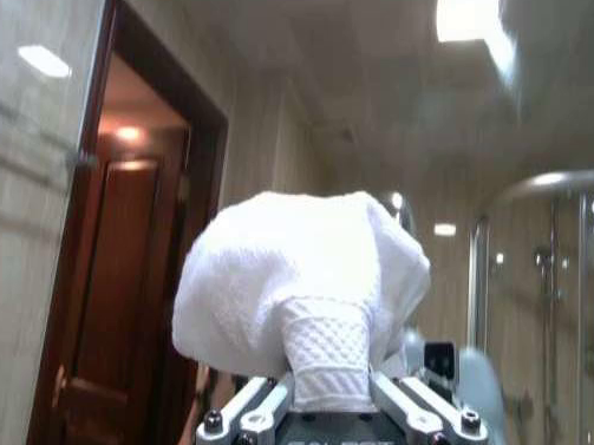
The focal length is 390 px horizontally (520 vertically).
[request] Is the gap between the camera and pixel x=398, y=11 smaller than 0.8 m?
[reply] nope
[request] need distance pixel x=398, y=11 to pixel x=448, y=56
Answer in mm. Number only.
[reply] 324
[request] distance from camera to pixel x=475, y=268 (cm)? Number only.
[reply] 246.4
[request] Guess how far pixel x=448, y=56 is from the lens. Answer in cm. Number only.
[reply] 172.7
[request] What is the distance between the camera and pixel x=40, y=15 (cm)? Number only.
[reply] 113.3
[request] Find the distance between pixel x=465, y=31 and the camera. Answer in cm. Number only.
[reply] 157.3
